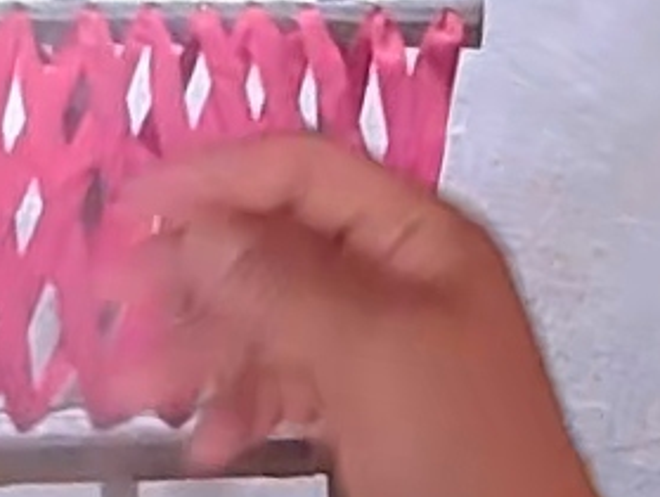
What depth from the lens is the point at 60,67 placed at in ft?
2.28

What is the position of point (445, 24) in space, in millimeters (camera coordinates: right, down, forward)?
(59, -114, 710)

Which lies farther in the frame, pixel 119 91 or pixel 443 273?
pixel 119 91

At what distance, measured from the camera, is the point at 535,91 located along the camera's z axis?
3.451 feet

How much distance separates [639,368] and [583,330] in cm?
4.8

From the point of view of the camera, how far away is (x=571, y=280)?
97.8cm

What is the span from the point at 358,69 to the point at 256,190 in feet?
1.23

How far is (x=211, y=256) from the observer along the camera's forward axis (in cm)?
31.7

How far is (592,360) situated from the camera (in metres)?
0.94

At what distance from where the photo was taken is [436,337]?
0.959ft

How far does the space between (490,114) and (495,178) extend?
0.06 metres

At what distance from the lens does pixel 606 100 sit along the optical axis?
41.12 inches

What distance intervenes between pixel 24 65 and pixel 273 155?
400 millimetres

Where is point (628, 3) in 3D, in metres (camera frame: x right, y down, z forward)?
(0.236, -0.194, 1.094)

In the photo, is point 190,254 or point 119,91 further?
point 119,91

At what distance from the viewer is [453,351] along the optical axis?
292 millimetres

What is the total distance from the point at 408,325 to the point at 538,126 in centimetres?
76.5

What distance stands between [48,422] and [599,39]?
0.62 meters

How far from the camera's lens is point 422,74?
69.2cm

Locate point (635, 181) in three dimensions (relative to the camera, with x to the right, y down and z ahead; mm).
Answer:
(223, -49, 1005)
